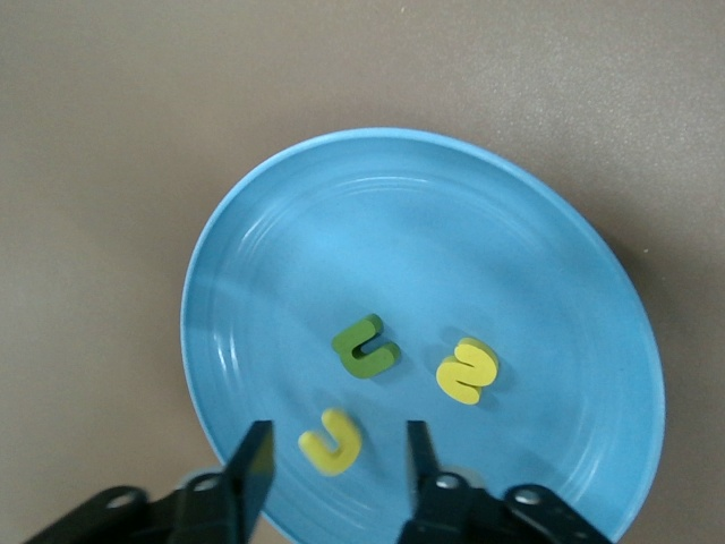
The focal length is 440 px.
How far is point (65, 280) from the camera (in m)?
0.268
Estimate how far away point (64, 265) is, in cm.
26.6
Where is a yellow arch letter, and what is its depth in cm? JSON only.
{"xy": [348, 445], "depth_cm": 20.4}
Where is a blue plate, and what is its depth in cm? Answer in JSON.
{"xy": [395, 227], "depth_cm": 17.5}
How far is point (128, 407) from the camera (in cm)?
27.3
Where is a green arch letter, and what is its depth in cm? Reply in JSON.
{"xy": [352, 338], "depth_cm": 18.9}
